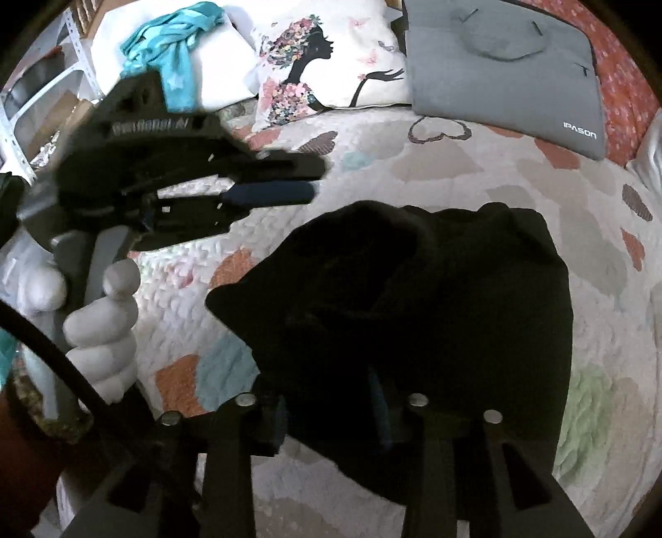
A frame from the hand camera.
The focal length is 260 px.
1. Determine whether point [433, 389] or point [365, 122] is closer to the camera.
point [433, 389]
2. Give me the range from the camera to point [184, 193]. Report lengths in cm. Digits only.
42.5
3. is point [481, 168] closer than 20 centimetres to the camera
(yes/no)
no
